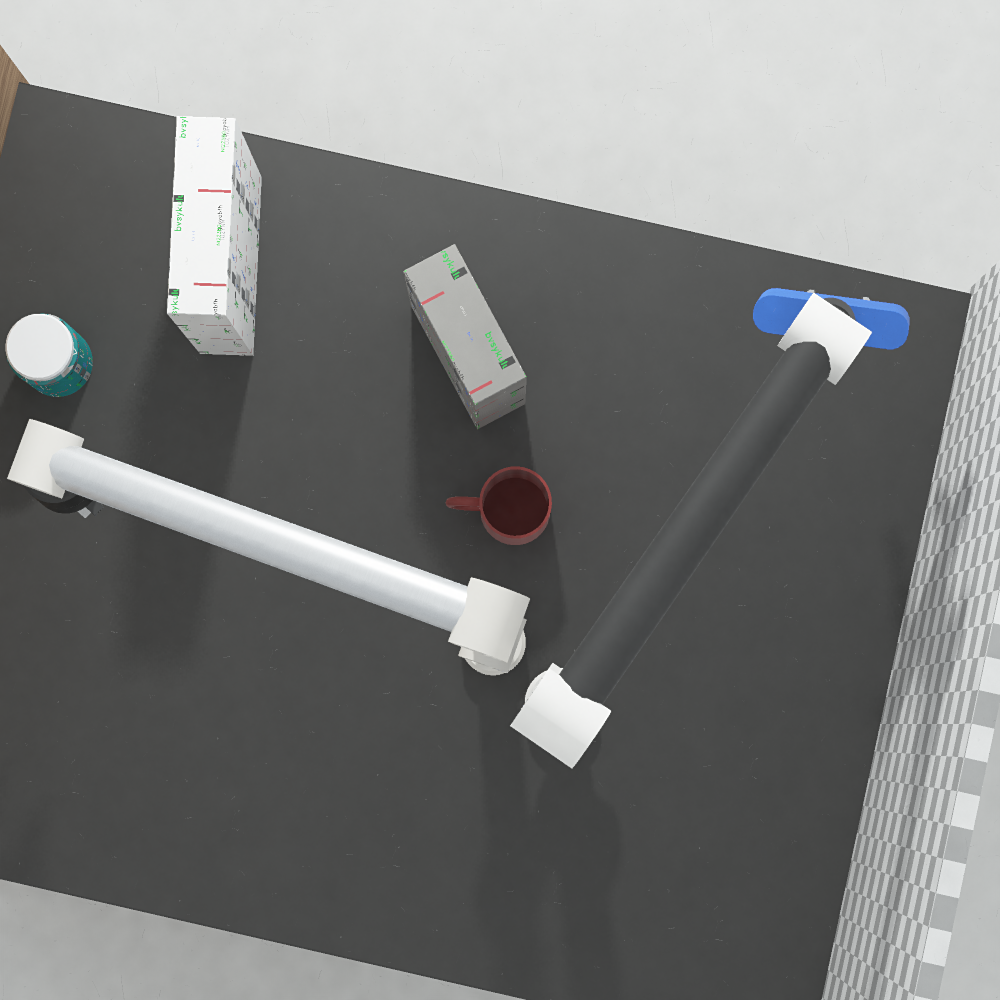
> What distance separates the mug seen at 511,505 from the camera (meters)?
2.8 m
> narrower than 0.03 m, the jar seen at 48,355? Reply YES or NO.
NO
> I need the actual distance from the mug seen at 511,505 to the box seen at 214,236, not the on-screen one. (in meters)
0.5 m
